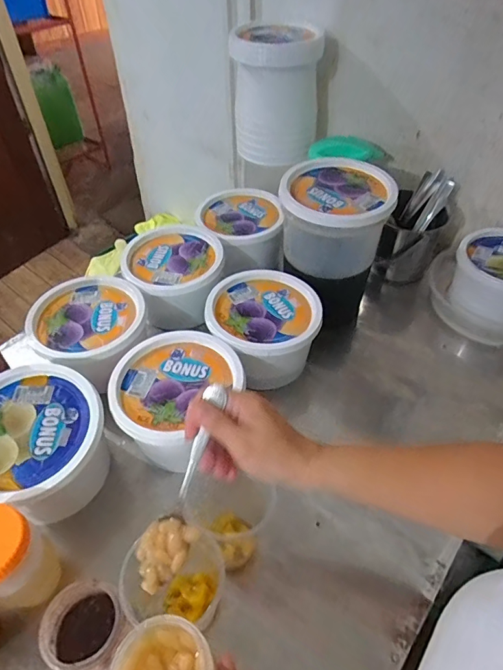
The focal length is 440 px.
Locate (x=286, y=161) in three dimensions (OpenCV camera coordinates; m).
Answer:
(0.078, -0.391, 0.994)

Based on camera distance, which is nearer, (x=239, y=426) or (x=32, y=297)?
(x=239, y=426)

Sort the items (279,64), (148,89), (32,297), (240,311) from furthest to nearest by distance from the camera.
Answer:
(32,297) > (148,89) > (279,64) > (240,311)

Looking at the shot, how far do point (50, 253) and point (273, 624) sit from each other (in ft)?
8.440

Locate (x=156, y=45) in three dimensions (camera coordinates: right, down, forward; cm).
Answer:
(-25.7, -78.4, 119.9)

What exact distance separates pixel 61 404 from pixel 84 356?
0.302ft

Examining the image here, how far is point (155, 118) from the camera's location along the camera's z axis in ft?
4.610

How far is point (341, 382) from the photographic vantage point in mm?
751

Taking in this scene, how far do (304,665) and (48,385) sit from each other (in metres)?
0.433

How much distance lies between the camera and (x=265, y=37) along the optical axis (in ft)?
2.832

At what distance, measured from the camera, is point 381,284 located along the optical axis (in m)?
0.921

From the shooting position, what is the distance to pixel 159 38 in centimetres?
117.8

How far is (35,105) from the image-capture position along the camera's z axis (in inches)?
88.42

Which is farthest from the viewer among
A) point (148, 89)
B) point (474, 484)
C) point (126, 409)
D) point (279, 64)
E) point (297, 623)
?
point (148, 89)

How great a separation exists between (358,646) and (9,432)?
1.510 ft

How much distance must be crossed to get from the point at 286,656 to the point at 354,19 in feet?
3.627

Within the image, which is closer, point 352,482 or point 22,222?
point 352,482

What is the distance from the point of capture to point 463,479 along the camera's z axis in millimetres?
357

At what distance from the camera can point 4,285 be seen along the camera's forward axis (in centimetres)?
236.2

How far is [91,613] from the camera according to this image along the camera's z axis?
42.4 cm

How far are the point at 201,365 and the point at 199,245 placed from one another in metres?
0.286

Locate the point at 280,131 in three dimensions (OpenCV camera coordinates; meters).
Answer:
(0.063, -0.437, 0.949)

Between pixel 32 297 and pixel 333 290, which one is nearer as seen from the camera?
pixel 333 290
